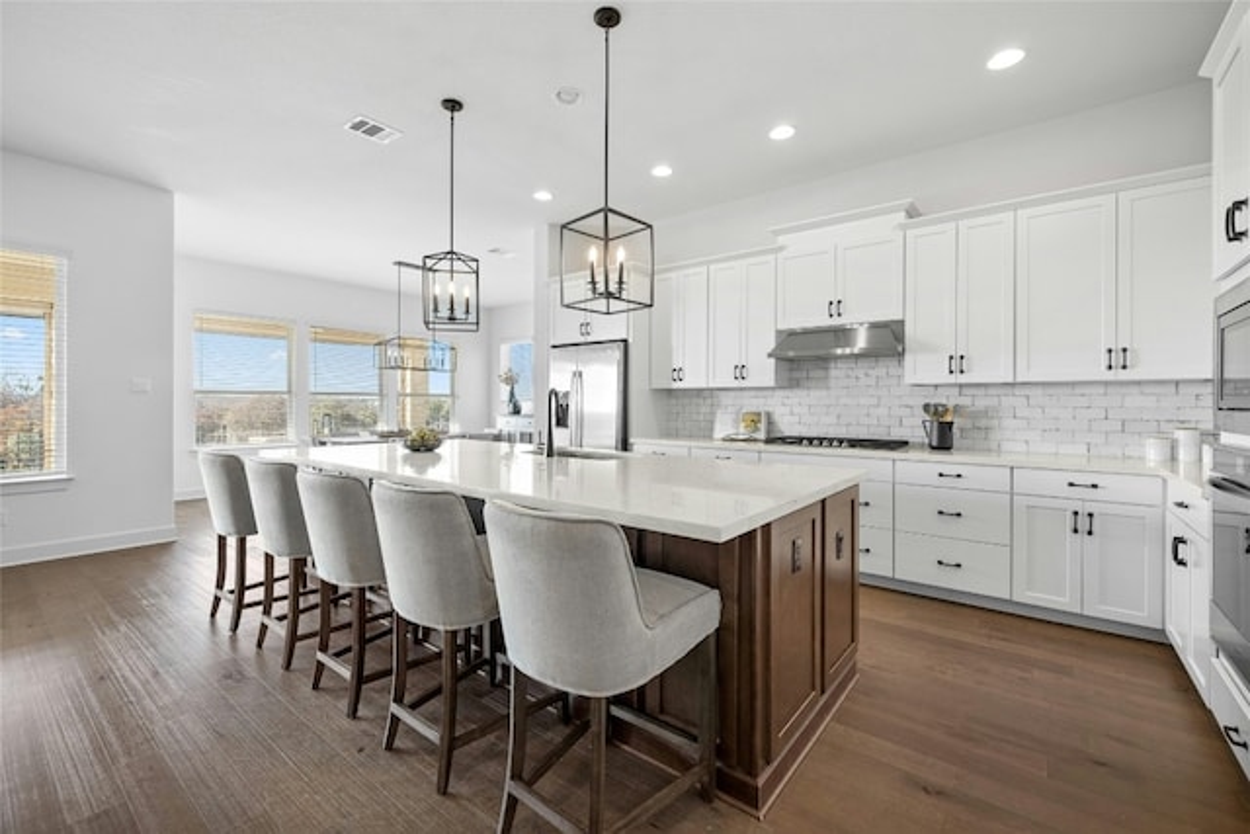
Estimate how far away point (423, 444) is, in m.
3.211
